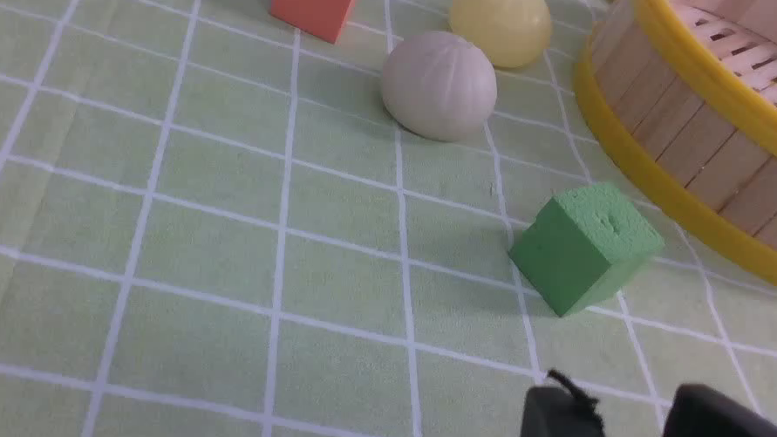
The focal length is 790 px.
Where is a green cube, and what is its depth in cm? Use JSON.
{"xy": [589, 240], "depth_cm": 28.0}
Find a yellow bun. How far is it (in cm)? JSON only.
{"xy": [497, 9], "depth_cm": 38.8}
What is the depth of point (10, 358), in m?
0.21
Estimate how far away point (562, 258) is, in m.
0.29
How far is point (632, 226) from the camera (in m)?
0.29
